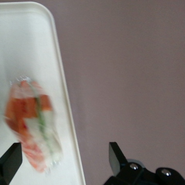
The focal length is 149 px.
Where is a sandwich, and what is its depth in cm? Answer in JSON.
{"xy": [32, 123], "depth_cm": 22.1}
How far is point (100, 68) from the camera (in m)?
0.29
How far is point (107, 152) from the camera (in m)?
0.28
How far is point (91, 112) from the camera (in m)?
0.28
